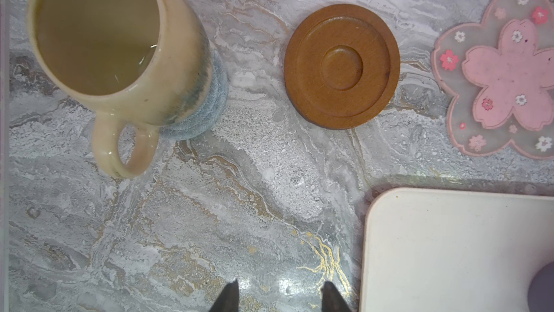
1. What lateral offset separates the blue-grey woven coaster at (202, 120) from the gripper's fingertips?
Approximately 74 millimeters to the left.
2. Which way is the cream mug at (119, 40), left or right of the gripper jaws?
Easy: left.
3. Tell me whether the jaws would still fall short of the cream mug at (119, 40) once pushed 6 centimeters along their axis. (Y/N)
Y
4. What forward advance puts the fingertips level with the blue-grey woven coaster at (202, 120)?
Something like 156 millimeters.
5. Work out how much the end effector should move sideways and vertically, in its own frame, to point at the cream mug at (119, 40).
Move 129 millimeters to the left and 92 millimeters up.
